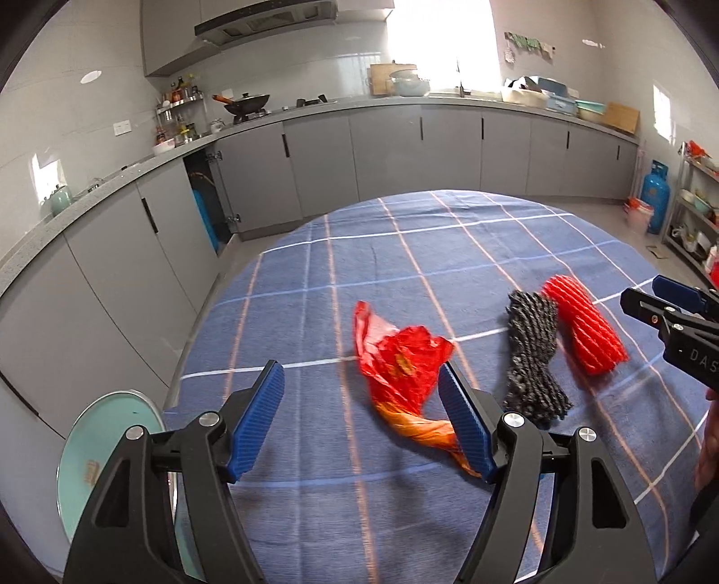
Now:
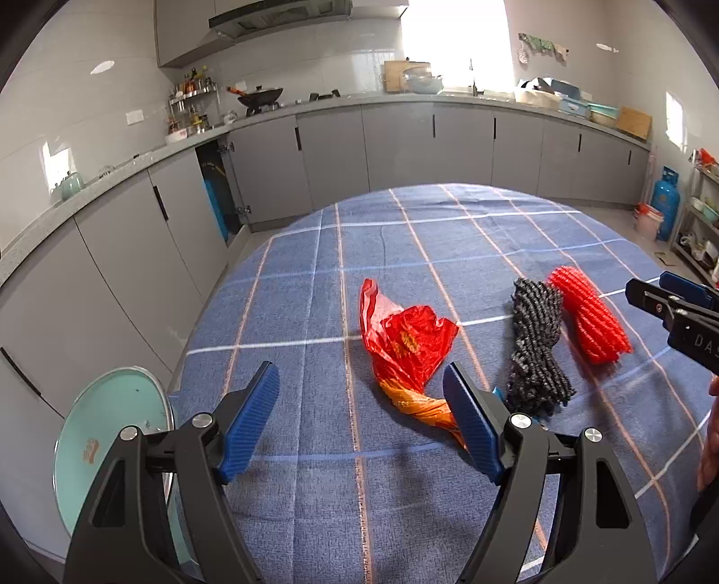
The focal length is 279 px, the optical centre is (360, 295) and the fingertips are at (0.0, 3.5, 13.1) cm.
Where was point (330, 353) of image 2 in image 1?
[326, 375]
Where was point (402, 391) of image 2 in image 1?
[399, 415]
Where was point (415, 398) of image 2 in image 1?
[412, 421]
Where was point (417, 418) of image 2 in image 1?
[415, 440]
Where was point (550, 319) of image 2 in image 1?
[546, 333]
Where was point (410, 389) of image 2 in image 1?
[407, 412]
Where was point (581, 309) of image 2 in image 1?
[577, 319]
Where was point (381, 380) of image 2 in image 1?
[378, 403]
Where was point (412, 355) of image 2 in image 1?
[408, 377]
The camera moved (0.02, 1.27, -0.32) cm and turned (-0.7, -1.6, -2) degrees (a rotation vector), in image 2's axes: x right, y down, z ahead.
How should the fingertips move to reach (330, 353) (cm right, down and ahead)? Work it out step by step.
In image 1: (326, 375)
Lens distortion: too large to triangulate
Depth: about 20.2 cm
Right of the camera = (x - centre x) * depth / focal length = (330 - 360) * 20.2 / 279 = -2.2 cm
Down from the camera = (y - centre y) * depth / focal length = (353 - 295) * 20.2 / 279 = 4.2 cm
Offset = (right, down, depth) - fingertips = (-2.2, 4.2, 20.2) - (0.0, 3.5, 13.1) = (-2.2, 0.7, 7.1) cm
Between the fingers? no
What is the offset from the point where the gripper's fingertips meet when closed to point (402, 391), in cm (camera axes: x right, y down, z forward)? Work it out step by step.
In image 1: (399, 415)
Lens distortion: too large to triangulate
Depth: about 15.5 cm
Right of the camera: about 2.5 cm
Down from the camera: about 5.7 cm
Offset = (right, down, depth) - fingertips = (2.5, 5.7, 15.5) - (0.0, 3.5, 13.1) = (2.5, 2.2, 2.4) cm
Between the fingers? no
